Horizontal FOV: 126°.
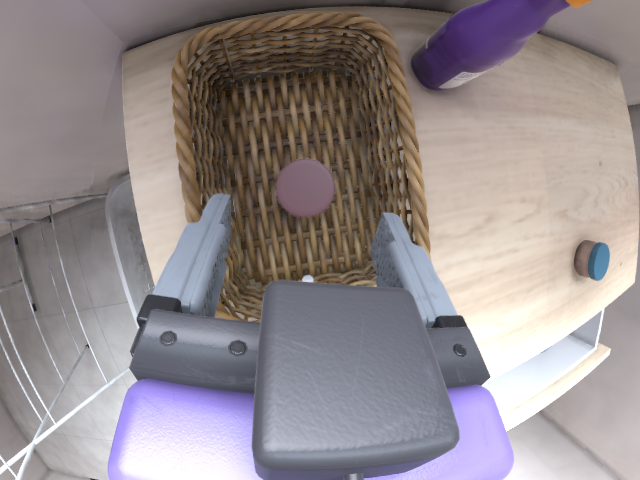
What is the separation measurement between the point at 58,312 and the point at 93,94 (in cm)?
130.8

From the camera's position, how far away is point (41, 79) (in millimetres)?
165

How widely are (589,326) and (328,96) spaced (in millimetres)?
729

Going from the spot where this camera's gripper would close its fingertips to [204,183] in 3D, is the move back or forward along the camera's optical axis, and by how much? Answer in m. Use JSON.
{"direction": "forward", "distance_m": 0.028}

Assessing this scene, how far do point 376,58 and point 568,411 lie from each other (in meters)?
1.943

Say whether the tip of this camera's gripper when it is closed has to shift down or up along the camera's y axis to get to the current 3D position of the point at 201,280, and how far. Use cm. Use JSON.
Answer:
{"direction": "down", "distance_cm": 2.2}

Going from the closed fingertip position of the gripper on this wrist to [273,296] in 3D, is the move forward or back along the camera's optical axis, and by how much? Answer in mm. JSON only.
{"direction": "back", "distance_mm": 106}

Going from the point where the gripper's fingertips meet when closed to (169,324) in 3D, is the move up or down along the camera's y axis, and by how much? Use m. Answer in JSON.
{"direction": "down", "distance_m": 0.030}

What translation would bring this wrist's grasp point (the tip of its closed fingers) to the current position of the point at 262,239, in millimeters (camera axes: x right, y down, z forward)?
(-38, 8, 76)

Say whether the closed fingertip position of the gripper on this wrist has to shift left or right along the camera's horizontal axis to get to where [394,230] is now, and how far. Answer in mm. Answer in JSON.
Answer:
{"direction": "right", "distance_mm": 45}

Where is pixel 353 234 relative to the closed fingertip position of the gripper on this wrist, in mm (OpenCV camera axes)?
(37, 4, 89)

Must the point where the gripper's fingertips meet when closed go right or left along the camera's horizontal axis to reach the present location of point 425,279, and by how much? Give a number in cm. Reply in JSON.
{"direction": "right", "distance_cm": 5.1}

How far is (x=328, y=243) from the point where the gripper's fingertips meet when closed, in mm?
87

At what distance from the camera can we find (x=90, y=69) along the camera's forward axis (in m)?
0.199

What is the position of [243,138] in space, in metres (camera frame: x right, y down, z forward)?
(-0.063, -0.083, 0.224)

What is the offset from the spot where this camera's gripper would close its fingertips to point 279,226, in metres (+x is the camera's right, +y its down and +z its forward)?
(-0.025, -0.003, 0.079)

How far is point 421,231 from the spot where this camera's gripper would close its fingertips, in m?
0.081

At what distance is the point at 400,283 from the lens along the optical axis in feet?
0.400

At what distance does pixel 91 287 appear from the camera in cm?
97.7

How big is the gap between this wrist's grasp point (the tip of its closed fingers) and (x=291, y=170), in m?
0.037
